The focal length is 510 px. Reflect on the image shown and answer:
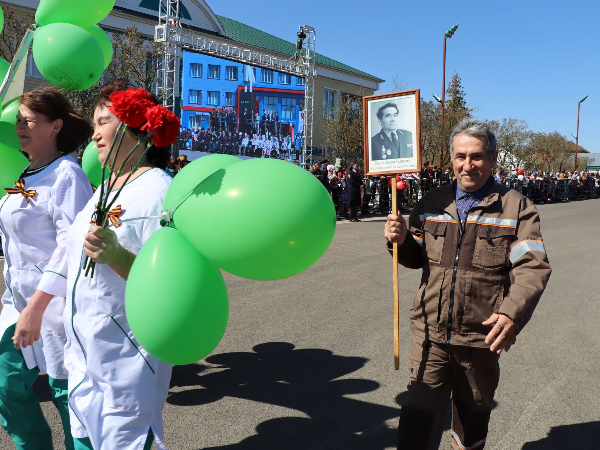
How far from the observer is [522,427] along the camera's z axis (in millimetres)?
3438

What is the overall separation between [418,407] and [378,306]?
12.2 feet

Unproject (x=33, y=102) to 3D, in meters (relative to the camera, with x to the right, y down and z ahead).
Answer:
(-1.35, -0.62, 2.56)

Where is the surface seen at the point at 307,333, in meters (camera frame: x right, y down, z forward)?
(0.08, 1.10, 5.20)

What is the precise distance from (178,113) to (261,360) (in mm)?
16604

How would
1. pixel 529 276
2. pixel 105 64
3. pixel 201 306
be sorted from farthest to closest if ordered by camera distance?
pixel 105 64, pixel 529 276, pixel 201 306

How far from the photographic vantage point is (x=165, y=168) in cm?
230

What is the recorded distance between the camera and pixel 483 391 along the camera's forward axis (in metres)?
2.49

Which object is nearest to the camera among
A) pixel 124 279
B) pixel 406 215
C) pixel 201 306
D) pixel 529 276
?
pixel 201 306

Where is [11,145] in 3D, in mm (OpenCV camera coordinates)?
(-1648, -454, 2884)

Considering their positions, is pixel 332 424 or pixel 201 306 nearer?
pixel 201 306

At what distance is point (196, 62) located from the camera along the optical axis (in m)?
21.2

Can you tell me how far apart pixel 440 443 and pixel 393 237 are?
1.43m

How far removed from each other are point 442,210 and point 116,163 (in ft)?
5.11

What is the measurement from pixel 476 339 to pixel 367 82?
34176mm

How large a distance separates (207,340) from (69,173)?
1.34 metres

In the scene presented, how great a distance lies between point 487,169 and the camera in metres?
2.51

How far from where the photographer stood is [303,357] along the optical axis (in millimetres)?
4589

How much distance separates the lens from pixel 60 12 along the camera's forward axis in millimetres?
2973

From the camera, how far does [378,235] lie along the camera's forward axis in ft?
41.3

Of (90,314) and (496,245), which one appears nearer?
(90,314)

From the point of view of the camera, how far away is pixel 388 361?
4.53m

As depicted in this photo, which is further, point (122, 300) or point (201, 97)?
point (201, 97)
